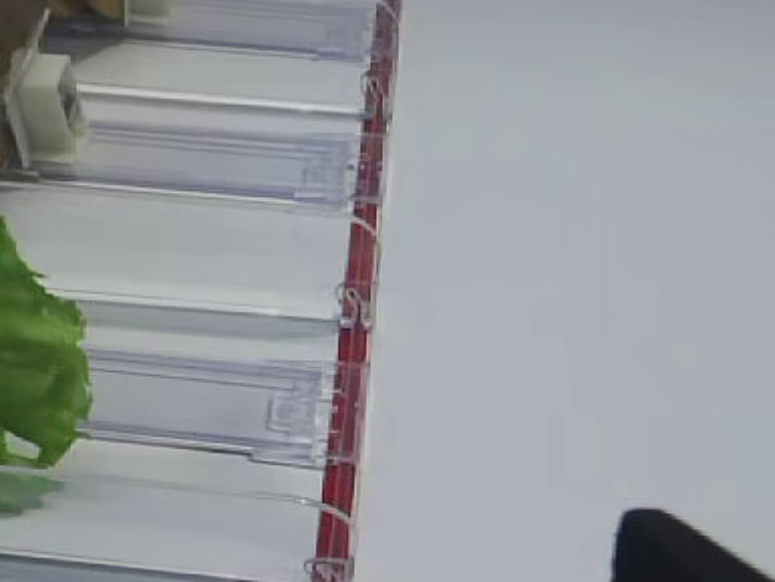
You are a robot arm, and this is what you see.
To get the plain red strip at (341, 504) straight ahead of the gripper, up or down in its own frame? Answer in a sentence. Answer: Move down.
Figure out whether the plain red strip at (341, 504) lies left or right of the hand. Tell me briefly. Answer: Right for the plain red strip at (341, 504).
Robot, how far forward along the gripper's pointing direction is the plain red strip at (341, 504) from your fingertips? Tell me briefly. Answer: Around 7.3 inches forward.
